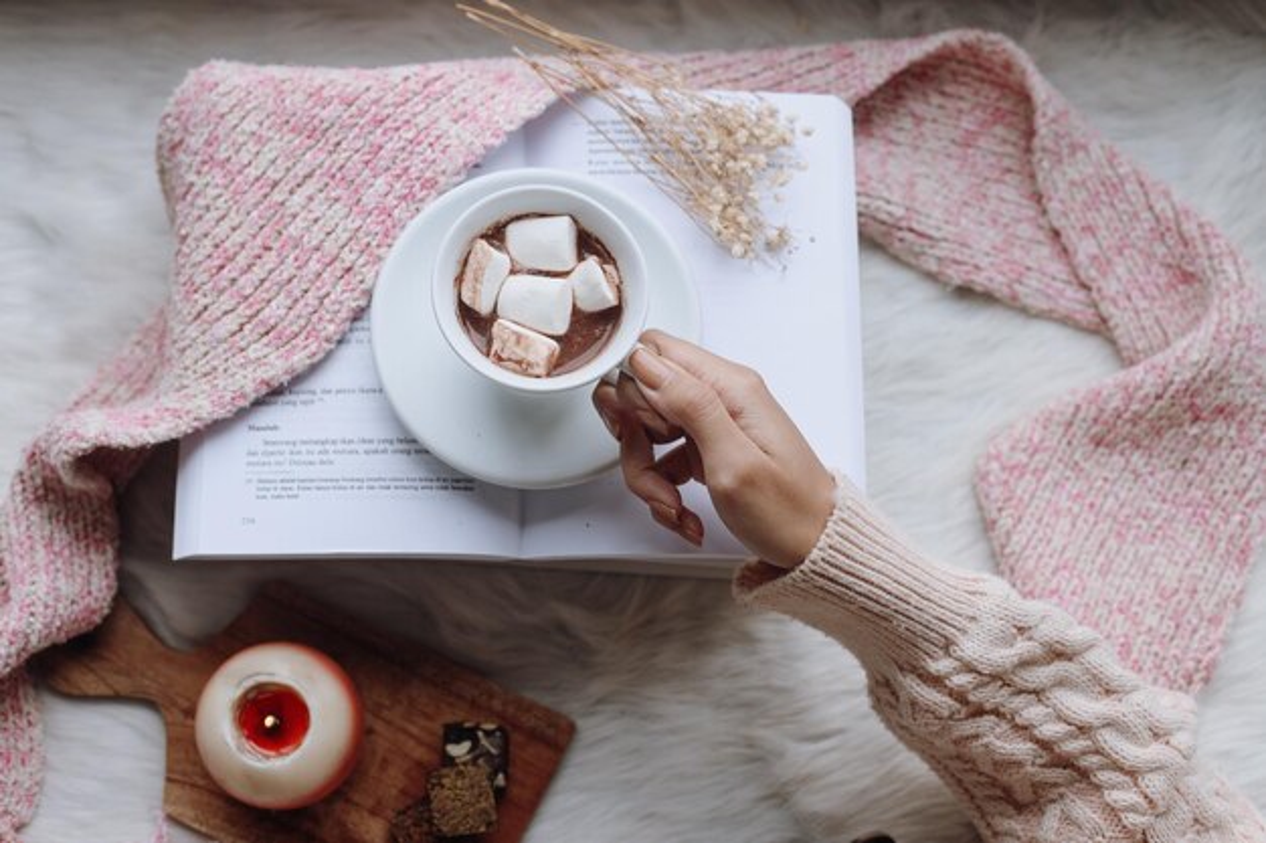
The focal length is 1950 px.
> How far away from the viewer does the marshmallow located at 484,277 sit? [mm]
about 809 mm
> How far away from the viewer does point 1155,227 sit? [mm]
about 984 mm
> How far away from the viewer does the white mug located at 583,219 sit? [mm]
about 817 mm
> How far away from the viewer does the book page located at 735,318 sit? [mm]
about 883 mm
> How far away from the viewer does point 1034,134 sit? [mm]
about 991 mm
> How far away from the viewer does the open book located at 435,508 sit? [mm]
about 874 mm
